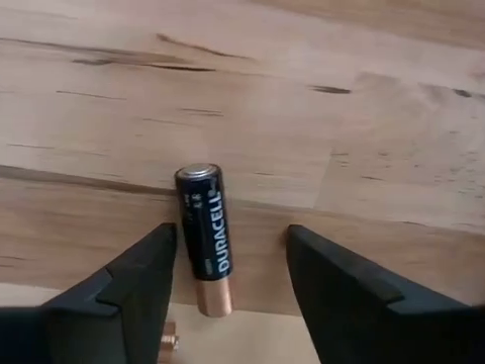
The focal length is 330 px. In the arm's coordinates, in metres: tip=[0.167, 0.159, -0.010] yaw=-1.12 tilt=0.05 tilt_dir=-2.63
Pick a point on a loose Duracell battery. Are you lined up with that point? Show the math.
Loose Duracell battery: pixel (207, 241)
Spot straight below the gripper: (234, 239)
Error right in the picture: about -0.009 m
Error up in the picture: about 0.006 m
Picture right, in the arm's axes = (cos(yaw), sin(yaw)) = (cos(-1.12), sin(-1.12)) = (0.436, -0.900)
Picture up, in the arm's axes = (-sin(yaw), cos(yaw)) = (0.900, 0.436)
Move = error right * picture right + error up * picture up = -0.009 * (0.436, -0.900) + 0.006 * (0.900, 0.436) = (0.001, 0.011) m
Goal = tip + move = (0.167, 0.159) + (0.001, 0.011) = (0.168, 0.170) m
Distance to move = sqrt(0.001^2 + 0.011^2) = 0.011 m
Lined up (within 0.02 m)? 0.011 < 0.02, so yes
